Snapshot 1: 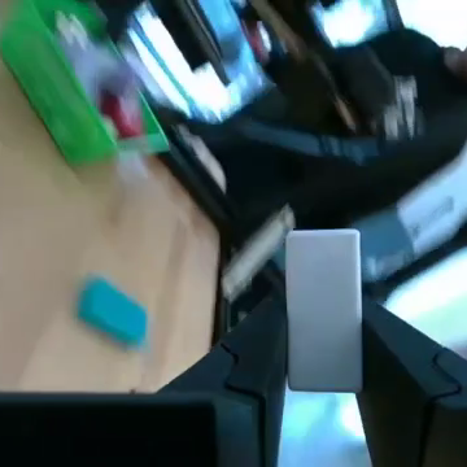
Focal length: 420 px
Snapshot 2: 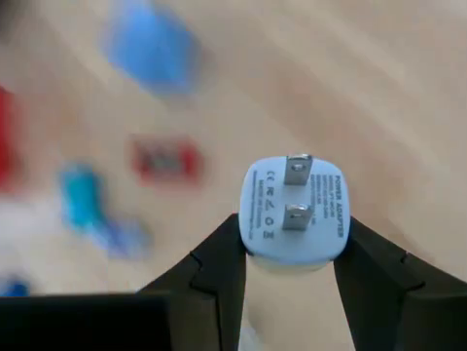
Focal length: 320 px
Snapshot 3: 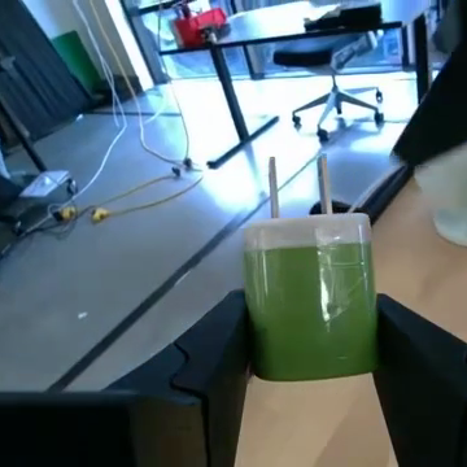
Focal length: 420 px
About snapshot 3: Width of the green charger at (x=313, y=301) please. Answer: About 0.028 meters.
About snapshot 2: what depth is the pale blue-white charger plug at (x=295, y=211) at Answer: About 0.079 meters.
